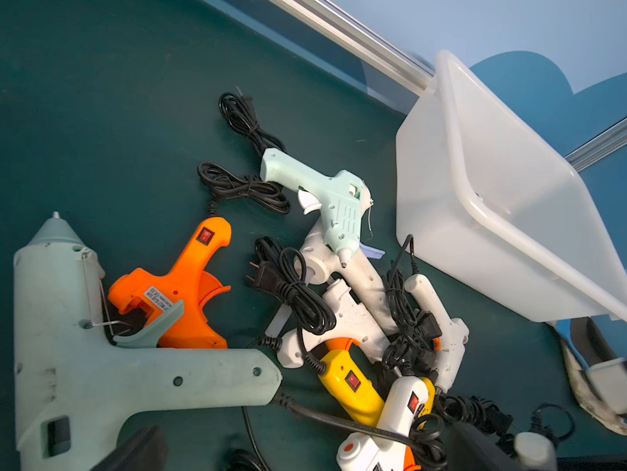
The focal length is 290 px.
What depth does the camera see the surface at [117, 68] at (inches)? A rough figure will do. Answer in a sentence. The camera is 11 in from the surface at [117, 68].
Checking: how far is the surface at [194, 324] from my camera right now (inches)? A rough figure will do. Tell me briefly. Somewhere near 8 in.
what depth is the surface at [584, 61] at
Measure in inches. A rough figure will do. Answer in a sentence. It's about 20 in away.
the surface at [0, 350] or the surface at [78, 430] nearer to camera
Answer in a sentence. It looks like the surface at [78, 430] is nearer.
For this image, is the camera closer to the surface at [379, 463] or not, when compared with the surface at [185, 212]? yes
